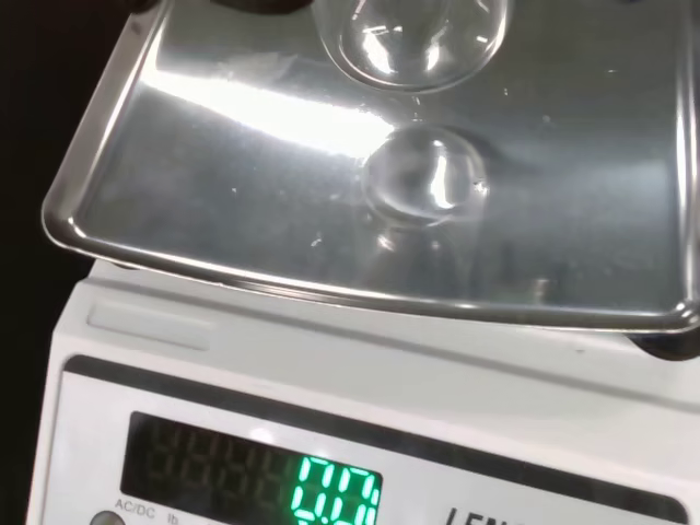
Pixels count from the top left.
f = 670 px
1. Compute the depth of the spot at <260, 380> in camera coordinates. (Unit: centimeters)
19.2 centimeters.
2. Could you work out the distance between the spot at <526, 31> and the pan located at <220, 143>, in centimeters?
10.5 centimeters.
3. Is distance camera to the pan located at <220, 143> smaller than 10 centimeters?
No.
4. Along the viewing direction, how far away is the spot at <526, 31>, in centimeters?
21.8 centimeters.
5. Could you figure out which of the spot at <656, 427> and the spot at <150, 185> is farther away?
The spot at <150, 185>.
